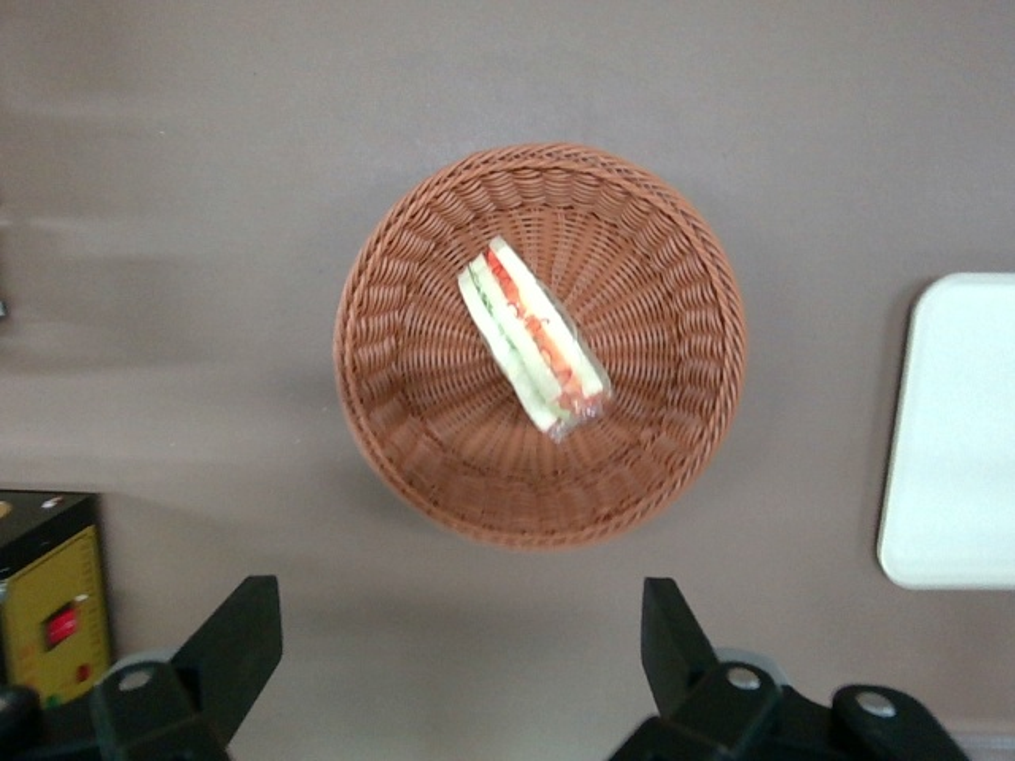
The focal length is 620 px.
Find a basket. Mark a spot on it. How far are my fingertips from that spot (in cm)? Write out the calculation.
Where the fingertips would meet: at (466, 585), depth: about 16.3 cm
Basket: at (614, 241), depth: about 46.0 cm
Forward = object depth - fingertip depth = 46.0 - 16.3 = 29.7 cm
Right of the fingertips: about 8.9 cm
Down from the fingertips: about -16.3 cm
Distance = sqrt(forward^2 + right^2 + down^2) = sqrt(29.7^2 + 8.9^2 + (-16.3)^2) = 35.0 cm
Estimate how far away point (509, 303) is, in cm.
40.8
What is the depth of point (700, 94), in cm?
45.1
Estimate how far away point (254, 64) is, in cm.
44.4
